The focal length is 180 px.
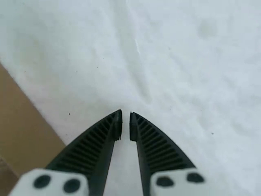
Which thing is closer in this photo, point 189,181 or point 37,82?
point 189,181

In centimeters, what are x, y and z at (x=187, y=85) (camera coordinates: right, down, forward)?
(4.2, -0.7, 13.3)

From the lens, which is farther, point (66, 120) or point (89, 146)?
point (66, 120)

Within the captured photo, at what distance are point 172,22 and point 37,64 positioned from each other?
10.6cm

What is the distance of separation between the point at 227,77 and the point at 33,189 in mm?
128

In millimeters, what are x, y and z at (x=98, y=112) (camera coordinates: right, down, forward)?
(-24, 13, 149)

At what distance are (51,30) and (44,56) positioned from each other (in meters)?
0.020

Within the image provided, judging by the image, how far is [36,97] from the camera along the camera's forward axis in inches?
6.01

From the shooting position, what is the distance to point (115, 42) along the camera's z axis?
0.435ft

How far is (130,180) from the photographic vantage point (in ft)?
0.530

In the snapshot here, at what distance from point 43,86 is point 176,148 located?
0.368ft

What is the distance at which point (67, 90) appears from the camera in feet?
0.484

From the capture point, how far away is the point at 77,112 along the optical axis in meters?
0.151

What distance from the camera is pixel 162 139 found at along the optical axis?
10.5 centimetres

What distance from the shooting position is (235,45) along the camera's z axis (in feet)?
0.399

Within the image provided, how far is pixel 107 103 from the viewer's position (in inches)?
5.74

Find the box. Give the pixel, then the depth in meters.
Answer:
(20, 127), 0.130 meters
